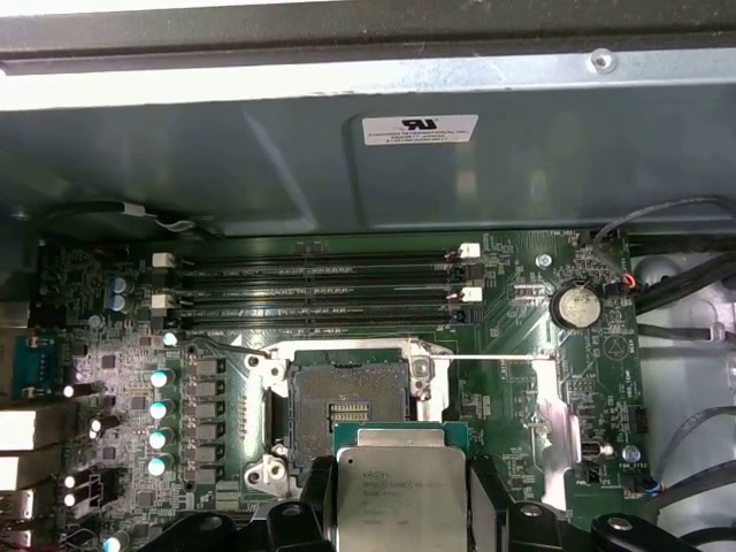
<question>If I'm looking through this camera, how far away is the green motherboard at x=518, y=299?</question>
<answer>About 8.9 in</answer>
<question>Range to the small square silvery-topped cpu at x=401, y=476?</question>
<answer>About 5.8 in</answer>
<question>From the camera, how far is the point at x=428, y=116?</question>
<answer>About 4.6 in</answer>
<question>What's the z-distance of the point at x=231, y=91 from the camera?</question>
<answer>About 3.3 in</answer>
